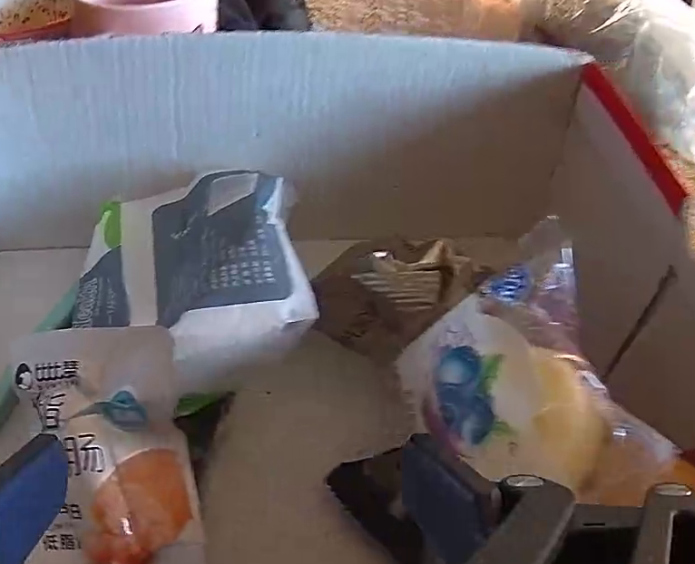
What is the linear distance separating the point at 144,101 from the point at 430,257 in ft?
0.43

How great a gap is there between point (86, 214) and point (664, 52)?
38.9cm

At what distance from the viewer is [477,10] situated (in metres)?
0.44

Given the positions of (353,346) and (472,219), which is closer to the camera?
(353,346)

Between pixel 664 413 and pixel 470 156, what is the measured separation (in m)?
0.14

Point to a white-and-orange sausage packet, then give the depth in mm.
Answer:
(105, 451), 193 mm

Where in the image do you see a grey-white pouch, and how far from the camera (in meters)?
[207,268], 0.218 meters

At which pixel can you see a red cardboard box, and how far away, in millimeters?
(260, 88), 268 millimeters

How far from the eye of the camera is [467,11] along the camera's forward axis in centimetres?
44.8

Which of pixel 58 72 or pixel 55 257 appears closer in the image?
pixel 58 72

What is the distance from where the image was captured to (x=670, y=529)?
0.08 metres

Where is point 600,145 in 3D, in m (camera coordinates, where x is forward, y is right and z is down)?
(0.273, 0.109, -0.057)

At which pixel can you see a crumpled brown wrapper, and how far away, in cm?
(395, 277), 24.2 cm

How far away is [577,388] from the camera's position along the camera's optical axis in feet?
0.61

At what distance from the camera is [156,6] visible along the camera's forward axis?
30.4 centimetres

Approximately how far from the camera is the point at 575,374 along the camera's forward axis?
189 millimetres

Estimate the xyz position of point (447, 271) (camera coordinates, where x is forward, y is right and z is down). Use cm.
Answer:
(24.3, 3.6, -0.4)

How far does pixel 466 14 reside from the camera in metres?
0.45

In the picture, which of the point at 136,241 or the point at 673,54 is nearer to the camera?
the point at 136,241

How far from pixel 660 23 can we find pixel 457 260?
314mm

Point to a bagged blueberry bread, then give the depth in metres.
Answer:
(504, 403), 0.183 metres

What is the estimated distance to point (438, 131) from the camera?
11.67 inches
